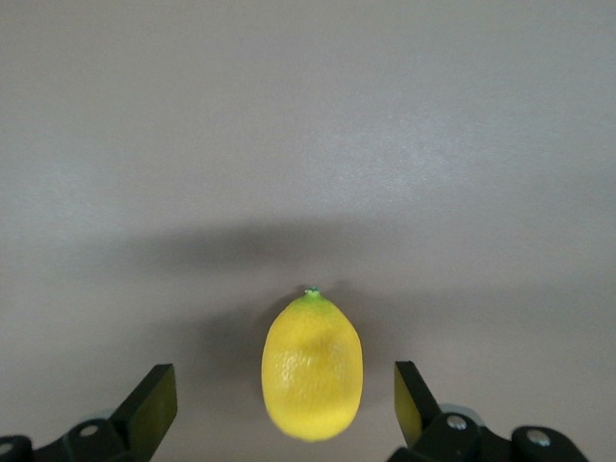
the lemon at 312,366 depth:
20 cm
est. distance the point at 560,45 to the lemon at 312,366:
25 cm
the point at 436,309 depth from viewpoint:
25 cm
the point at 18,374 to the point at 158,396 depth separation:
15 cm
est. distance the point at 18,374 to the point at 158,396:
22 cm
